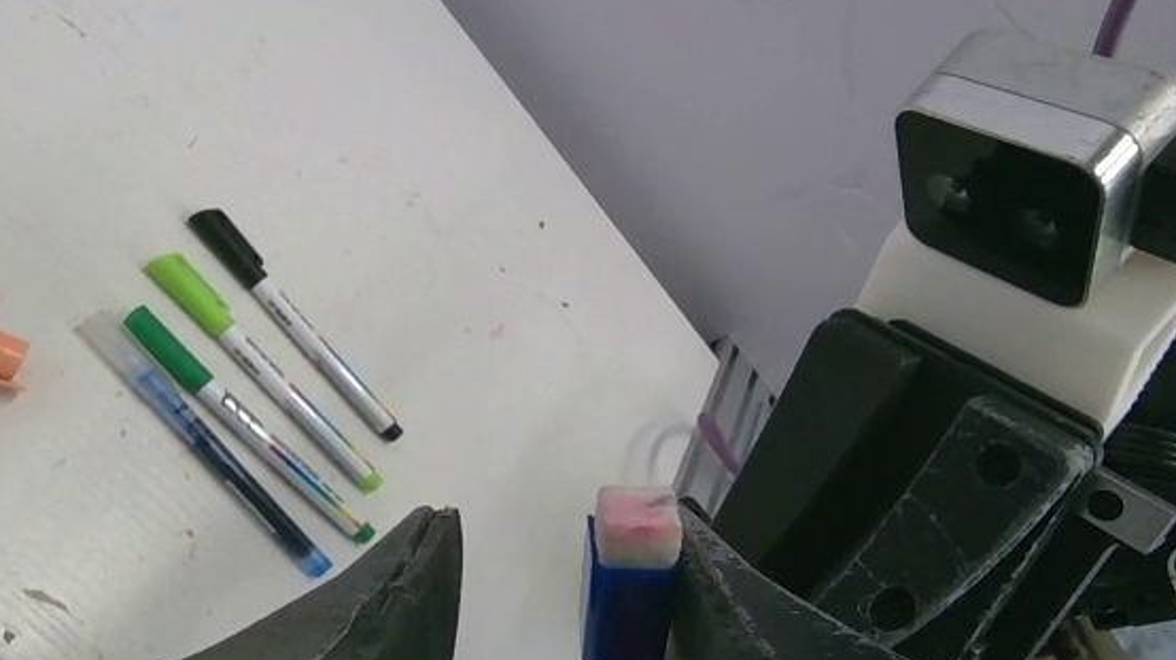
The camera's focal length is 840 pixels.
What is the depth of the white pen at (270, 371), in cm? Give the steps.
Actual size ≈ 13.8 cm
Edge pixels: (159, 258), (379, 482)
Apparent size = √((379 − 159)² + (482 − 258)²) = 314 px
Depth = focal length × actual size ÷ apparent size = 840 × 13.8 ÷ 314 = 36.9 cm
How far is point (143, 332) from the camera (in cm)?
34.1
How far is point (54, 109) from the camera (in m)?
0.36
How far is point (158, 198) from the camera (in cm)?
37.9
